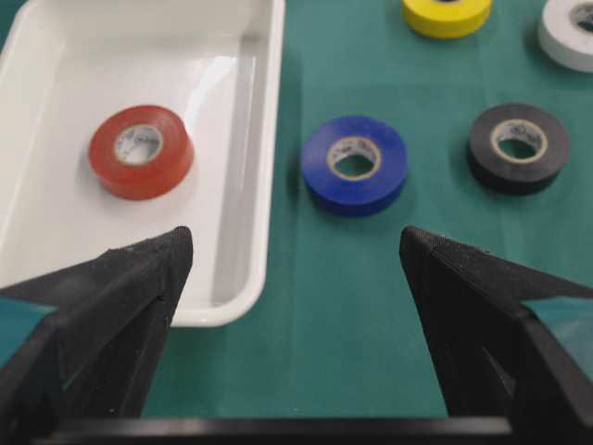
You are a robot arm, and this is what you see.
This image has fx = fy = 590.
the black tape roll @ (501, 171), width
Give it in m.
Roughly 0.064 meters.
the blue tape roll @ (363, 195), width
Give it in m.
Roughly 0.072 meters.
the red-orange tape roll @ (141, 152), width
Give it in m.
Roughly 0.070 meters.
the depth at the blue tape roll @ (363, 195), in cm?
Roughly 39.8 centimeters.
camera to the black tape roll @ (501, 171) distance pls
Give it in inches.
Roughly 15.6 inches.
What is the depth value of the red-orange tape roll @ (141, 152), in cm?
Roughly 44.8 centimeters.
